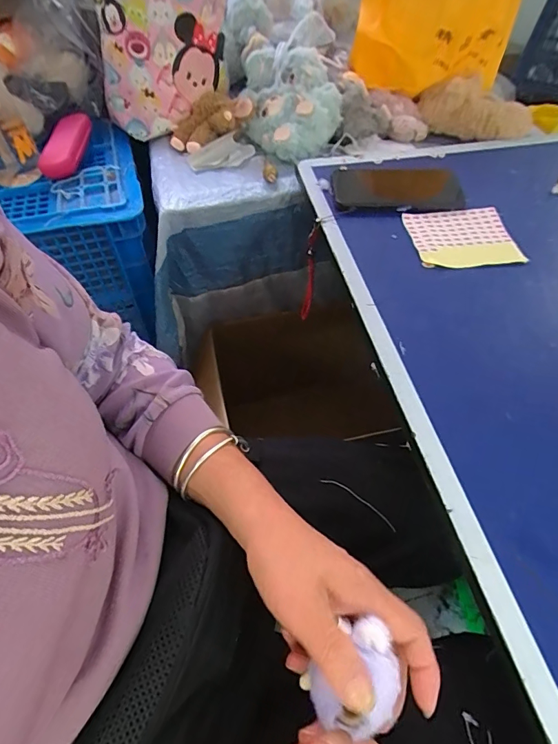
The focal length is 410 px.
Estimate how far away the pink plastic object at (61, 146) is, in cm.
60.5
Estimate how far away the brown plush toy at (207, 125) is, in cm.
63.4
